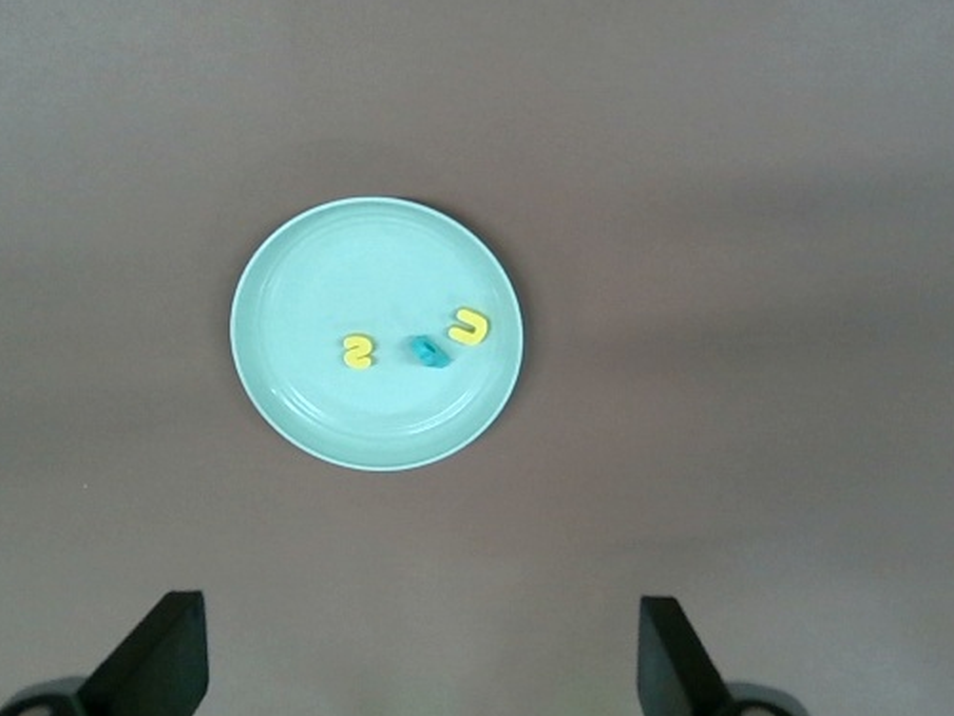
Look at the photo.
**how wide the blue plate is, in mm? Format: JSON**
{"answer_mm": 196}

